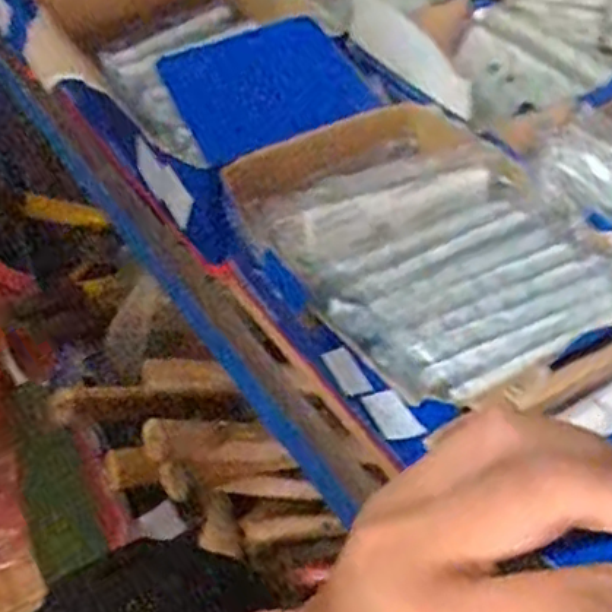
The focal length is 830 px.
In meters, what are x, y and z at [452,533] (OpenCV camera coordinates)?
(0.036, 0.057, 0.204)

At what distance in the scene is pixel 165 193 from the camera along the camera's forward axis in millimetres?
554

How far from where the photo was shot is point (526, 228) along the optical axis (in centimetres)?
45.8

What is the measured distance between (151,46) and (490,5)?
266 mm

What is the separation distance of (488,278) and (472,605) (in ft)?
0.84

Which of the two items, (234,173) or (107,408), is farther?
(107,408)

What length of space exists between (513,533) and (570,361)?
0.645ft

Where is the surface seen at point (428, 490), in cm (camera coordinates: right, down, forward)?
(3.3, 4.9, 21.8)

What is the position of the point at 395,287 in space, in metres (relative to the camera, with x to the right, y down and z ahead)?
(0.045, -0.010, 0.421)

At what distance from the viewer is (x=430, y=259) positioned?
1.445ft

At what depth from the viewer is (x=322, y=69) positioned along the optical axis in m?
0.58

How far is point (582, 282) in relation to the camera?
0.43 meters

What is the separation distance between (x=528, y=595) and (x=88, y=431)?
756mm

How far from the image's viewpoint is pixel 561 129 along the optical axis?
1.763 feet

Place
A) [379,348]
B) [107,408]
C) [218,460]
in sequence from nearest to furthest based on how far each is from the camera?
[379,348] < [218,460] < [107,408]

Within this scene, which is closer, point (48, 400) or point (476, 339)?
point (476, 339)

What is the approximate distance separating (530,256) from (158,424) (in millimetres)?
459

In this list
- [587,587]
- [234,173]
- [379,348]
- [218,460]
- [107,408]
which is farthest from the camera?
[107,408]

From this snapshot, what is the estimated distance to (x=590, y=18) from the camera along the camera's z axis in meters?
0.61

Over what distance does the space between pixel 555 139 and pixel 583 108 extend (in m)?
0.04

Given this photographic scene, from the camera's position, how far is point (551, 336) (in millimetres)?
397

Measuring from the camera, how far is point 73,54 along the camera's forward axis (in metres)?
0.70
